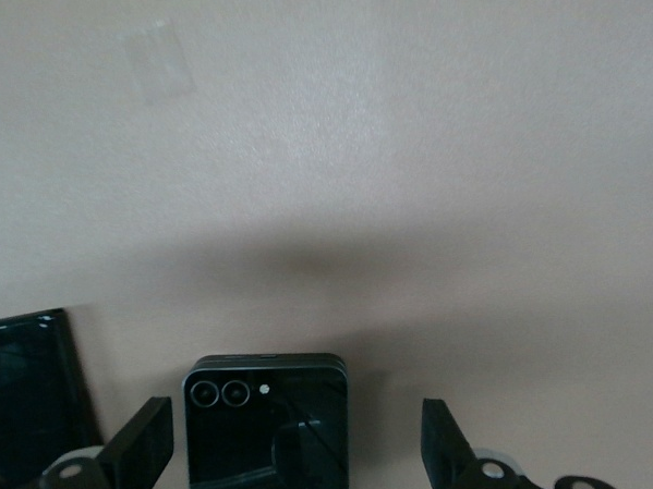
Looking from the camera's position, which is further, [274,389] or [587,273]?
[587,273]

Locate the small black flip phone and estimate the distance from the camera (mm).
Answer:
(265, 428), 174 mm

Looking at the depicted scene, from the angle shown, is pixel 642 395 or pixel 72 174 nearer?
pixel 72 174

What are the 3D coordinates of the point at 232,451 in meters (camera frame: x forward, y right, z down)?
(0.174, -0.039, 0.086)

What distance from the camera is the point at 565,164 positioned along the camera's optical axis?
187 mm

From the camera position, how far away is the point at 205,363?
0.18 meters

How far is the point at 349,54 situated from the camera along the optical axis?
0.584ft

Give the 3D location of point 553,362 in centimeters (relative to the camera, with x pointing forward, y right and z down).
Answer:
(19.8, 10.7, 5.6)

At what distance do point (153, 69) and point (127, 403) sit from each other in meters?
0.15

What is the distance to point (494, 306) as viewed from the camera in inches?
7.63

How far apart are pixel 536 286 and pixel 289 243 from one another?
0.377 ft

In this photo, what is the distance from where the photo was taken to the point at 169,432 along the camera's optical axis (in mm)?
148

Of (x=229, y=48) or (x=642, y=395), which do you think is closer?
(x=229, y=48)

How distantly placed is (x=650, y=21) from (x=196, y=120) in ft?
0.65

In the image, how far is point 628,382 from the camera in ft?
0.66

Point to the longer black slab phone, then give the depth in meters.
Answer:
(23,390), 0.181 meters

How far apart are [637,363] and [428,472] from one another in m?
0.13

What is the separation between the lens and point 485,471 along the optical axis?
0.10m

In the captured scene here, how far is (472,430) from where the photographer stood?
7.91 inches
